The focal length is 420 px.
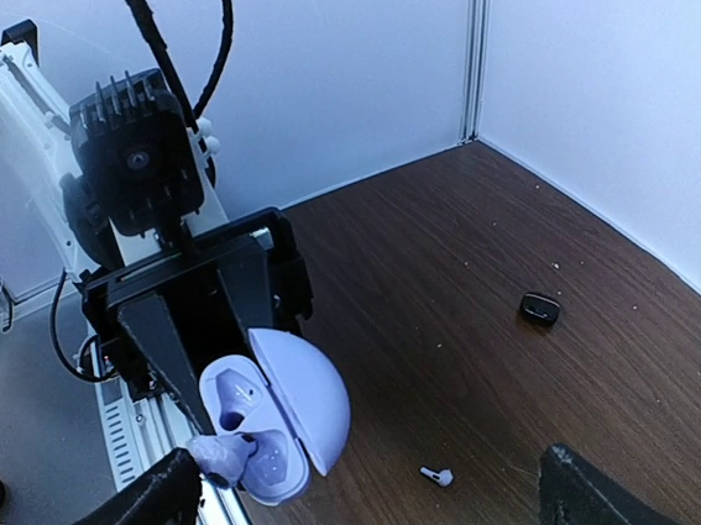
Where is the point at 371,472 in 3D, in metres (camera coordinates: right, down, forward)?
(0.020, 0.215, 0.392)

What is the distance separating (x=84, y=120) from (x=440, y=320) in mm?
484

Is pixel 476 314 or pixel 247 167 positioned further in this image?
pixel 247 167

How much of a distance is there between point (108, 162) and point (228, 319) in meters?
0.09

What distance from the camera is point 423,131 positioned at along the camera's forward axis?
2.802ft

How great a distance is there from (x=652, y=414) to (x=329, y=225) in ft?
1.80

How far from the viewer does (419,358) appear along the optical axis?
1.608 ft

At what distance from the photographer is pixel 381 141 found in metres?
0.81

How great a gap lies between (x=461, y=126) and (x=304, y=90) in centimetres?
40.8

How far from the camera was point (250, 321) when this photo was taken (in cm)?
14.4

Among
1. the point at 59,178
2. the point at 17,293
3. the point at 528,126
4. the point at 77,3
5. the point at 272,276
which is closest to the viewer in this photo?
the point at 272,276

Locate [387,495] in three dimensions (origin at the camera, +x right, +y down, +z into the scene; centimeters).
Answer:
(3.5, 23.3, 37.3)

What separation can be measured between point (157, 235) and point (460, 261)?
0.50 meters

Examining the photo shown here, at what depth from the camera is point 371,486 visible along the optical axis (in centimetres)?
38.2

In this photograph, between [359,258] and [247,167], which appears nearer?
[359,258]

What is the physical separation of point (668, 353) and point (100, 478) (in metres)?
0.73

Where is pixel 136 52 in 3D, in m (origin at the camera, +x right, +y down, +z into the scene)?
(-0.304, -0.293, 0.488)

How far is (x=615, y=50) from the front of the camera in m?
0.52

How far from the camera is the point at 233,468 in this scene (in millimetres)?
102

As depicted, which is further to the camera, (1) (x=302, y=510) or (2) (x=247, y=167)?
(2) (x=247, y=167)

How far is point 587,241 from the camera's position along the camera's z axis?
0.62 metres

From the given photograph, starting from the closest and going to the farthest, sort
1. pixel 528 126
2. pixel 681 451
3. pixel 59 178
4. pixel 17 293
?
1. pixel 59 178
2. pixel 681 451
3. pixel 17 293
4. pixel 528 126

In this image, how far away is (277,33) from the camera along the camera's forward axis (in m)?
0.58
